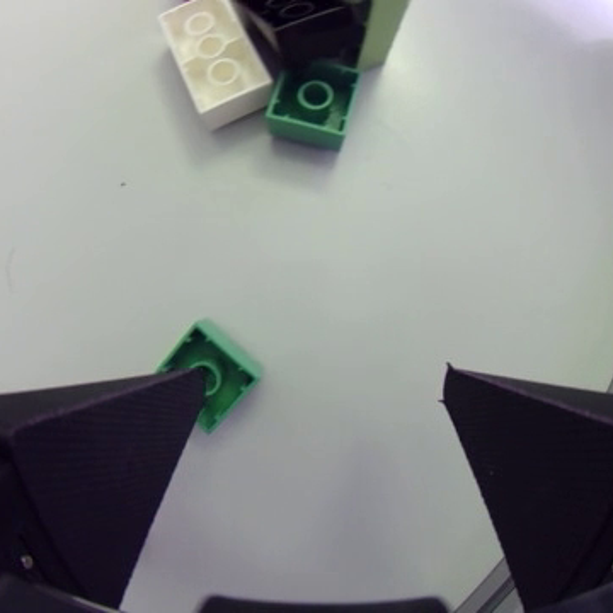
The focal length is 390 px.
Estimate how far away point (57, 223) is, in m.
0.155
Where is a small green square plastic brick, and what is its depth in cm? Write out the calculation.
Location: (205, 351)
Opposite edges: (175, 347), (238, 403)
Size in the image = √((238 − 175)² + (403 − 347)²) = 84 px
Physical size ≈ 3.4 cm
Depth = focal length × physical size / size in the image = 390 × 3.4 / 84 = 15.8 cm
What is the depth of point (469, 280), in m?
0.164
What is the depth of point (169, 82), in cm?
15.9
